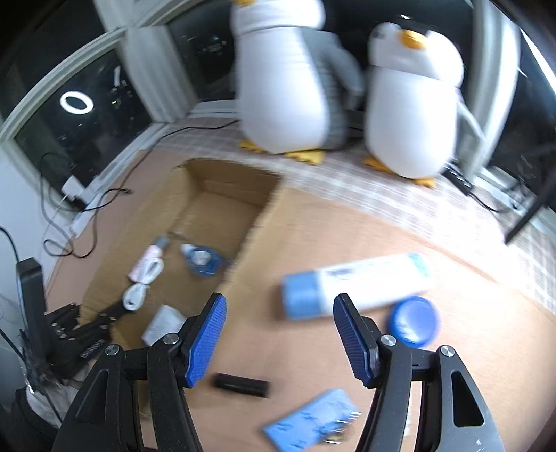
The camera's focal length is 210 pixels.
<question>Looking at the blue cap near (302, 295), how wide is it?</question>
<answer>32 millimetres.</answer>
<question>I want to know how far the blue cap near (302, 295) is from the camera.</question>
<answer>173 millimetres.</answer>
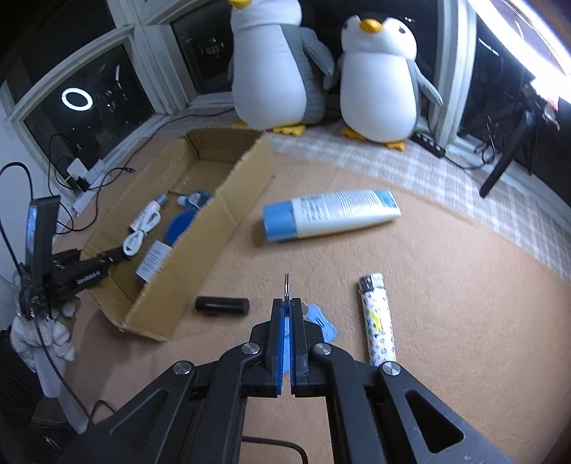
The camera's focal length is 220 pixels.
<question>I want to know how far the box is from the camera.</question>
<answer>312 millimetres.</answer>
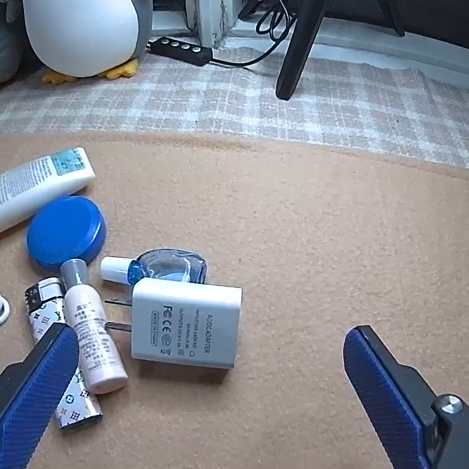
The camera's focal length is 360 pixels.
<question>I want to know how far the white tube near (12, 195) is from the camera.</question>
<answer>204 millimetres.</answer>
